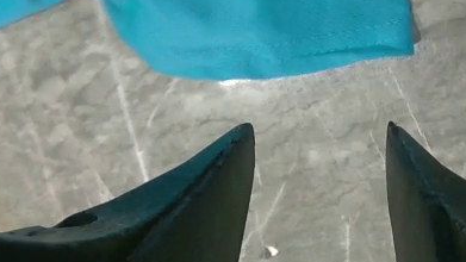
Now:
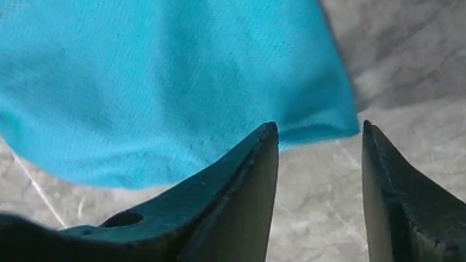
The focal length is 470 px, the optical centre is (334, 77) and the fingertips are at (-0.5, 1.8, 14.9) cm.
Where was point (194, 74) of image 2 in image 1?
out of view
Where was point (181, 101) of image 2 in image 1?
[273, 6]
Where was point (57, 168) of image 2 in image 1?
[156, 54]
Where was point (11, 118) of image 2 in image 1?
[129, 7]
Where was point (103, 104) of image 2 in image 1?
out of view
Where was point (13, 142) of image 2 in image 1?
[124, 30]
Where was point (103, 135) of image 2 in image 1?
[204, 25]
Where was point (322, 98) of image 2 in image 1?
[386, 22]
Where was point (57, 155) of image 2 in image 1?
[160, 40]
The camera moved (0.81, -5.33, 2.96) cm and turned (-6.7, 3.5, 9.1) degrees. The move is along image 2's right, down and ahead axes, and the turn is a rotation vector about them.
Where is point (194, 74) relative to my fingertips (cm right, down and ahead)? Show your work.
In image 1: out of view, so can't triangulate
Depth ≈ 15.3 cm
Right of the camera = (x - centre x) * depth / focal length = (194 - 334) * 15.3 / 470 = -4.6 cm
Down from the camera = (y - centre y) * depth / focal length = (74 - 77) * 15.3 / 470 = -0.1 cm
Offset = (right, down, depth) - fingertips = (-4.6, -0.1, 15.3) - (-0.5, 1.8, 14.9) = (-4.1, -1.9, 0.4) cm
If I closed now, would that point be between the fingertips? no
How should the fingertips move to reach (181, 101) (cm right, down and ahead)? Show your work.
In image 1: (273, 6)
Lens distortion: small
Corrected for the turn = (273, 6) rotated by (6.7, -3.5, -9.1) degrees = (226, -39)
Disparity in y = -39 - 101 = -140 px
Pixels from centre = -39 - 77 = -116 px
Depth = (focal length * move down - pixels from centre * move ahead) / disparity = (470 * (-5.33) - (-116) * 2.96) / (-140) = (-2505.1 - (-343.36)) / (-140) = -2161.74 / (-140) = 15.4 cm
Right of the camera = (x - centre x) * depth / focal length = (181 - 334) * 15.4 / 470 = -5.0 cm
Down from the camera = (y - centre y) * depth / focal length = (101 - 77) * 15.4 / 470 = 0.8 cm
Offset = (right, down, depth) - fingertips = (-5.0, 0.8, 15.4) - (-0.5, 1.8, 14.9) = (-4.5, -1.0, 0.5) cm
If I closed now, would that point be between the fingertips? maybe
